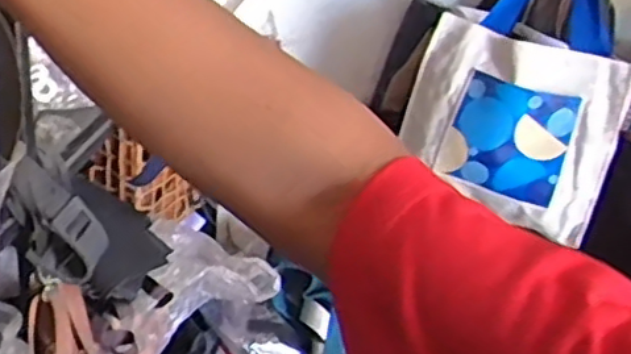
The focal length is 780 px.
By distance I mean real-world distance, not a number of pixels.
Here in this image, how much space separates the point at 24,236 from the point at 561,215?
700 mm

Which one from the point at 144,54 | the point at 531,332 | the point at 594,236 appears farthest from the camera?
the point at 594,236

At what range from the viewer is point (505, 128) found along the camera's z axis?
1028 mm

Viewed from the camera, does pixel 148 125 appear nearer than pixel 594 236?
Yes

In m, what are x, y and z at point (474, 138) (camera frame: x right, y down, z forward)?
(0.208, -0.050, 1.034)

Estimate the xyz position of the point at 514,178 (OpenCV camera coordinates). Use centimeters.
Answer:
(26.4, 0.2, 105.5)

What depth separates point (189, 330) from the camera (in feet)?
4.07

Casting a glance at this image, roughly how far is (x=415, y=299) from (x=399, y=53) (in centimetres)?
90.1

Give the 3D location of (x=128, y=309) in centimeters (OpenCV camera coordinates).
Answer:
(-21.5, 15.3, 88.7)

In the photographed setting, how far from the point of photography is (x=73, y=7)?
29.5cm

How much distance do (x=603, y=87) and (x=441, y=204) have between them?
31.85 inches

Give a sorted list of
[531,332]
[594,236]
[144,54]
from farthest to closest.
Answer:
[594,236]
[144,54]
[531,332]

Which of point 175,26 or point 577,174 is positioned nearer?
point 175,26

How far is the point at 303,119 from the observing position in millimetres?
308

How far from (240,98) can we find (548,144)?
2.671ft

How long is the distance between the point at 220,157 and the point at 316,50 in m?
0.91

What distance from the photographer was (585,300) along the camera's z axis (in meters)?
0.27

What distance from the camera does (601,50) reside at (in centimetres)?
106.0

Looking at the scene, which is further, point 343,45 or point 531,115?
point 343,45

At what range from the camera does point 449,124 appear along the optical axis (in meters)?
1.04

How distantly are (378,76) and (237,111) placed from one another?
0.91 metres

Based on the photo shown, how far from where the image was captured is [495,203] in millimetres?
1083

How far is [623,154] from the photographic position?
3.492 feet
